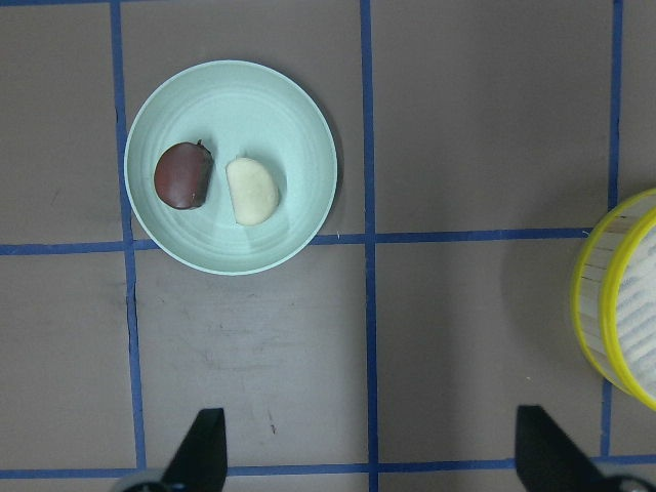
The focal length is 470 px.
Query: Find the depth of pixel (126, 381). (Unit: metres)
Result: 0.488
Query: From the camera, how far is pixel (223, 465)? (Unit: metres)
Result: 0.145
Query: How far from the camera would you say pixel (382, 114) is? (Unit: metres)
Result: 0.465
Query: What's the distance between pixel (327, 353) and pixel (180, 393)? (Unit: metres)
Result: 0.157
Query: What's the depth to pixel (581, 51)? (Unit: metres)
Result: 0.460
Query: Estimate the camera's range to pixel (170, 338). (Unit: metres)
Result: 0.484
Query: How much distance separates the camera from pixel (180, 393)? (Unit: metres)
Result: 0.489
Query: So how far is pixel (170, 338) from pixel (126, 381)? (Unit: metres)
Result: 0.065
